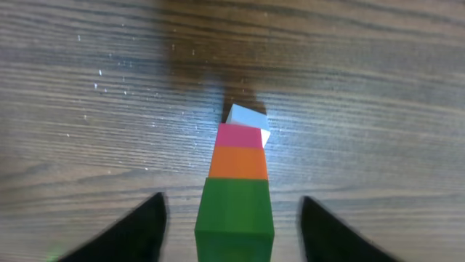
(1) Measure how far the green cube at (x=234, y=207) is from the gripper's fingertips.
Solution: 1.6 centimeters.
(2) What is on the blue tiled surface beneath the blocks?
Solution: The surface beneath the blocks is not blue tile but brownish-grey with wood grain.
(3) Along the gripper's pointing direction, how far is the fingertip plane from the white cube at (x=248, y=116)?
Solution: I'd say 7.1 centimeters.
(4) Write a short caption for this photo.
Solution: Colourful blocks on a wooden surface
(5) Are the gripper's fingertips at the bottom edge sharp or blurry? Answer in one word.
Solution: Blurry
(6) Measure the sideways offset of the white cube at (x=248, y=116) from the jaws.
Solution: My estimate is 1.0 centimeters right.
